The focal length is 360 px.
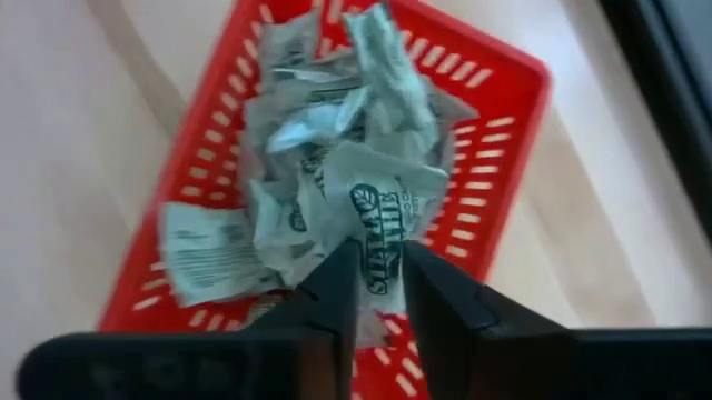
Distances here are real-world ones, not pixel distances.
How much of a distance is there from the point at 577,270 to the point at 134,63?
24.6cm

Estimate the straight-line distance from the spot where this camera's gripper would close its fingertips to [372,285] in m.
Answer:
0.014

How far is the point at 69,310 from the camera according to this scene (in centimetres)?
15.6

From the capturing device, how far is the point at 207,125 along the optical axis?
4.73 inches

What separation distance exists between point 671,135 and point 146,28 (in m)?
0.280

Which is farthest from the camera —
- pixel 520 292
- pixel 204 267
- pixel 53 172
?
pixel 520 292

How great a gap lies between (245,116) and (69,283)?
10.9cm

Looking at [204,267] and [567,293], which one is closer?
[204,267]

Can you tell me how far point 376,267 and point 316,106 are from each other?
2.31 inches

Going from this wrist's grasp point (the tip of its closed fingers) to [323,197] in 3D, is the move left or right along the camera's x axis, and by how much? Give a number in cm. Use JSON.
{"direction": "left", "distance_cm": 2.1}

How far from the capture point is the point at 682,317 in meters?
0.207

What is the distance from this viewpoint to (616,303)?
7.88 inches

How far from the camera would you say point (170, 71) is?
165mm

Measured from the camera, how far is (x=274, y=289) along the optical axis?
14.9 centimetres

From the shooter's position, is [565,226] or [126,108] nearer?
[126,108]

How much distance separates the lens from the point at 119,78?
16.1 cm

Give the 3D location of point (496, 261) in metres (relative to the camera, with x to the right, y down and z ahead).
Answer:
(0.075, 0.033, 0.189)

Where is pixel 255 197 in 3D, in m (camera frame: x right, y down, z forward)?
(-0.035, -0.001, 0.130)

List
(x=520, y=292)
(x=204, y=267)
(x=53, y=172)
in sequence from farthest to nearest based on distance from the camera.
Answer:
(x=520, y=292) > (x=53, y=172) > (x=204, y=267)

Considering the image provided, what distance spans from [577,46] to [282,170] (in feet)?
0.594

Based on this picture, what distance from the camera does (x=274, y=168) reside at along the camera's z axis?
0.442 feet

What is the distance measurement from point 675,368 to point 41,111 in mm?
214

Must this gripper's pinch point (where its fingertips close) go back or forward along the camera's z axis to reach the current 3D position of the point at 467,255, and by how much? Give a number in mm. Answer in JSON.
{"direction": "forward", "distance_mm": 28}

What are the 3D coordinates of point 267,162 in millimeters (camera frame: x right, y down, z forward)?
(-33, -14, 137)

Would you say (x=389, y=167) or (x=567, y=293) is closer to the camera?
(x=389, y=167)

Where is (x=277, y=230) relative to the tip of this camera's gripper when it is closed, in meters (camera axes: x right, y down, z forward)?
(-0.037, -0.007, 0.018)

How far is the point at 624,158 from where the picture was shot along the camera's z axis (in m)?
0.203
